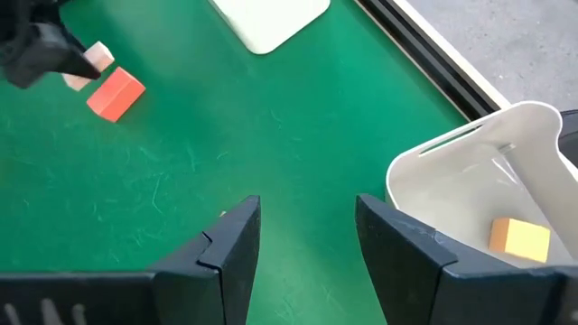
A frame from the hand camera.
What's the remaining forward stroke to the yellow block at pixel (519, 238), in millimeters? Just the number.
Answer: 109
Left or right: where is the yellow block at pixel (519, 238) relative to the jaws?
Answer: right
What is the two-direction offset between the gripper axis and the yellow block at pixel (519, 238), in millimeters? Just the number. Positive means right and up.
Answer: (183, -90)
